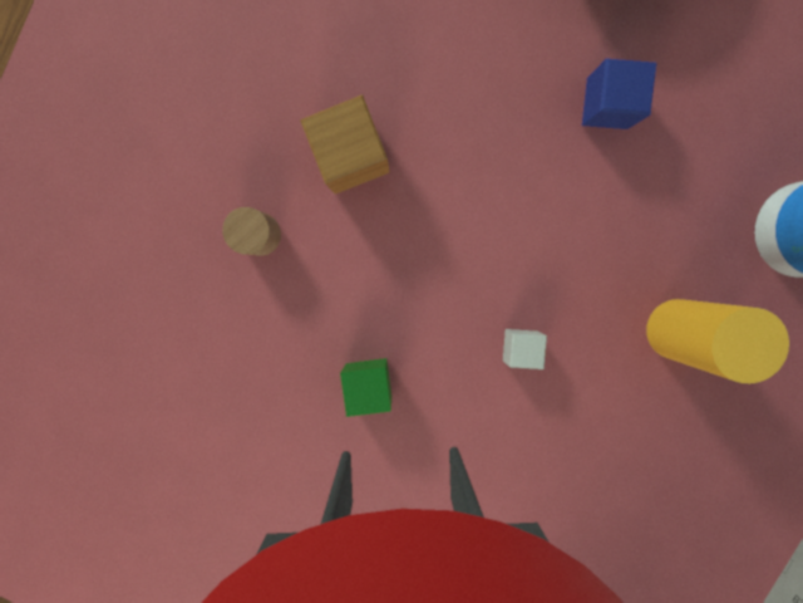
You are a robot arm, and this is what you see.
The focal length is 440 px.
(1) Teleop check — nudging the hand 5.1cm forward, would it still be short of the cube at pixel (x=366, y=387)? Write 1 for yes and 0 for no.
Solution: 1
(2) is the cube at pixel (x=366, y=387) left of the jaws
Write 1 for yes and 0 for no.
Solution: 1
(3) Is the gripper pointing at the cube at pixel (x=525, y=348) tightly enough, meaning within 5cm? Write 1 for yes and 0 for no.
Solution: 0
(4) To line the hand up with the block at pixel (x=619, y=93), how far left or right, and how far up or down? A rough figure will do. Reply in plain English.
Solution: 12cm to the right and 17cm up, roughly.
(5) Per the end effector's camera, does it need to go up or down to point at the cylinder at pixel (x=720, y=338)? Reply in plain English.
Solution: Up, in the image.
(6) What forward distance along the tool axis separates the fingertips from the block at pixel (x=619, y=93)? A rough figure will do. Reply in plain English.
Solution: 9cm.
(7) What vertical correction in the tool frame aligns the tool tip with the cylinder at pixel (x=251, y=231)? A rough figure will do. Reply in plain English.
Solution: 10cm up.
